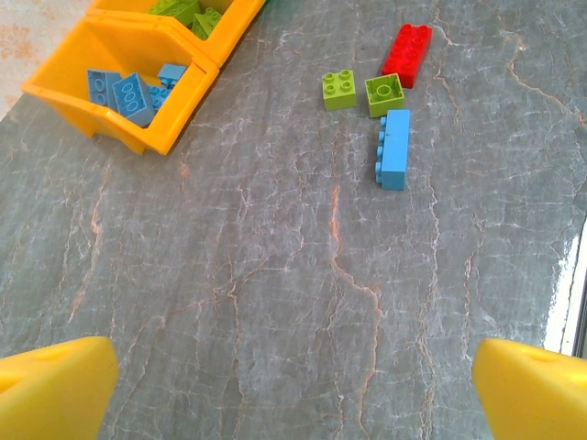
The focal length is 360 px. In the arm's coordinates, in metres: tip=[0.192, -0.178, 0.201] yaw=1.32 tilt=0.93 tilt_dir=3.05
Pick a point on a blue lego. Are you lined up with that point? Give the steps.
Blue lego: at (394, 139)
Going straight down, the gripper lands at: (354, 383)
Offset right in the image: about 0.053 m
Offset up in the image: about 0.186 m
Image right, in the arm's axes = (cos(yaw), sin(yaw)) = (cos(1.32), sin(1.32)) = (0.248, 0.969)
Image up, in the arm's axes = (-sin(yaw), cos(yaw)) = (-0.969, 0.248)
Move = offset right * image right + offset up * image up = 0.053 * (0.248, 0.969) + 0.186 * (-0.969, 0.248) = (-0.167, 0.097) m
Target = tip + move = (0.192, -0.178) + (-0.167, 0.097) = (0.025, -0.081) m
Distance to move = sqrt((-0.167)^2 + 0.097^2) = 0.193 m
Lined up (within 0.02 m)? 0.193 >= 0.02, so no
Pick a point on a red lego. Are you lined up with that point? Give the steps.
Red lego: at (408, 50)
Going straight down, the gripper lands at: (354, 383)
Offset right in the image: about 0.080 m
Offset up in the image: about 0.295 m
Image right, in the arm's axes = (cos(yaw), sin(yaw)) = (cos(1.32), sin(1.32)) = (0.248, 0.969)
Image up, in the arm's axes = (-sin(yaw), cos(yaw)) = (-0.969, 0.248)
Move = offset right * image right + offset up * image up = 0.080 * (0.248, 0.969) + 0.295 * (-0.969, 0.248) = (-0.266, 0.151) m
Target = tip + move = (0.192, -0.178) + (-0.266, 0.151) = (-0.074, -0.027) m
Distance to move = sqrt((-0.266)^2 + 0.151^2) = 0.306 m
Lined up (within 0.02 m)? 0.306 >= 0.02, so no
